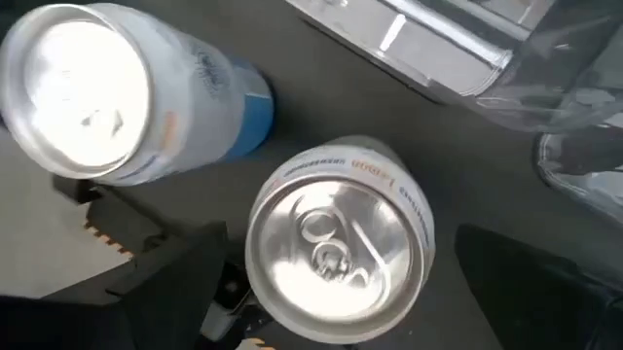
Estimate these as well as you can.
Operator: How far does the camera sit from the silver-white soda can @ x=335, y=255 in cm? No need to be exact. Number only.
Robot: 10
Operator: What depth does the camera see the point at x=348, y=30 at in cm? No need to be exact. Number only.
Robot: 20
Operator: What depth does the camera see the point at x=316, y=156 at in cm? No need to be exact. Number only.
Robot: 10
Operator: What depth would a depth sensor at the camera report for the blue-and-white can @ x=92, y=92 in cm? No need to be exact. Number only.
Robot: 10
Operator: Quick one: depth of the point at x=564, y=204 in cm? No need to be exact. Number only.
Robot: 20
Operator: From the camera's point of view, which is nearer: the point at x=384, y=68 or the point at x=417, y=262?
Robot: point at x=417, y=262
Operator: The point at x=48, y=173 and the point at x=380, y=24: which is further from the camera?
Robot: point at x=48, y=173
